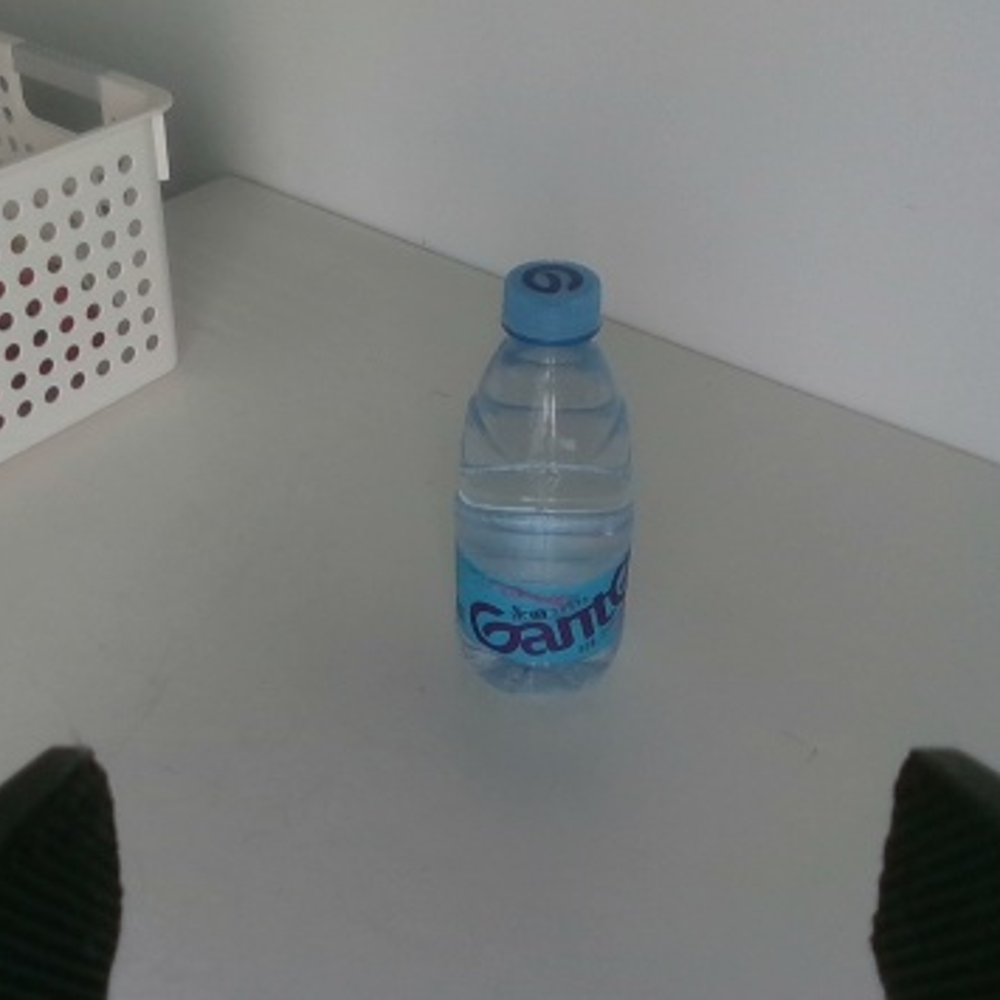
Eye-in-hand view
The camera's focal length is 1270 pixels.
am I lined up on the blue cap to within 1 cm
Yes or no?
No
Lateral offset, tool tip to the bottle?
Right 3.1 cm
How far ahead of the fingertips, in the direction they point, is the bottle?
About 30.9 cm
